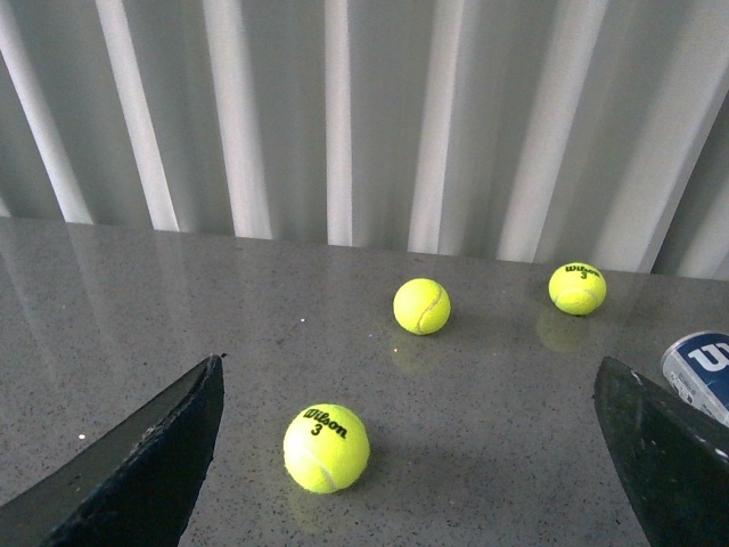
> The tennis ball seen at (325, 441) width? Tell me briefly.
Probably around 2.6 in.
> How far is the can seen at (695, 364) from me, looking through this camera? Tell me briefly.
It's about 14.4 in away.
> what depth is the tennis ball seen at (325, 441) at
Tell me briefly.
Depth: 13.4 in.
